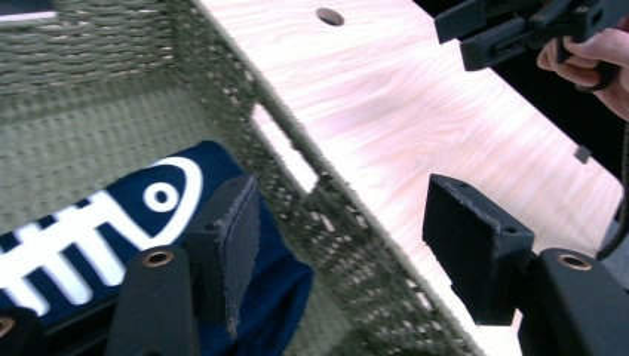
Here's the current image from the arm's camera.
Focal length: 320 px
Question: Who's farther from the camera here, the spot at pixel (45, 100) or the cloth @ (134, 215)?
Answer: The spot at pixel (45, 100), it's more distant.

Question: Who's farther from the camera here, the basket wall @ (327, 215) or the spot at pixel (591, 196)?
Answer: The spot at pixel (591, 196), it's more distant.

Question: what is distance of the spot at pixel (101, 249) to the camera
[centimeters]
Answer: About 19 cm from the camera.

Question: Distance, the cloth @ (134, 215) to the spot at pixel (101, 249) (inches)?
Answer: Looks like 1 in.

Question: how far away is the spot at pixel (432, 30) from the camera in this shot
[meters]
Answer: 0.62 m.

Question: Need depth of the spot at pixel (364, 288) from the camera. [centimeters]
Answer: Roughly 23 cm from the viewpoint.

